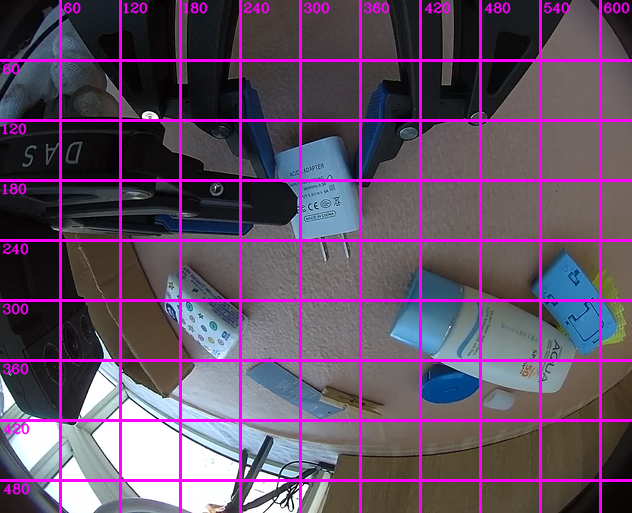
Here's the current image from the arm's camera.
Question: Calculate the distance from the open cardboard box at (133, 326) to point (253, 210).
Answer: It's about 21.6 centimetres.

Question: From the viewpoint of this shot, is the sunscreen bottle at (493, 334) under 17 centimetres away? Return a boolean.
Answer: True

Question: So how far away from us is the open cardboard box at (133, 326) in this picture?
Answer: Roughly 19.1 centimetres from the viewpoint.

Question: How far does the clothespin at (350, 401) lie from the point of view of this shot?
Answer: Maybe 18.4 centimetres.

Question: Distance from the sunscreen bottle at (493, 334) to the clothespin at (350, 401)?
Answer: Roughly 14.3 centimetres in a straight line.

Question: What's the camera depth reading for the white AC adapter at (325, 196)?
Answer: It's 11.4 centimetres away.

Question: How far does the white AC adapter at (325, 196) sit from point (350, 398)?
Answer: Somewhere around 18.0 centimetres.

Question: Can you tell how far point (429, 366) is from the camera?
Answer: Point (429, 366) sits about 15.5 centimetres away.

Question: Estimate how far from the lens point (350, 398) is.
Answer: Roughly 18.7 centimetres from the viewpoint.

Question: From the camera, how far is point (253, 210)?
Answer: 9.3 centimetres or so.

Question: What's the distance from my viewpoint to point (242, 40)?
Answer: 11.4 centimetres from the camera.

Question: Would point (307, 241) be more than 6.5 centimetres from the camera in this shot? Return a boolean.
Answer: True

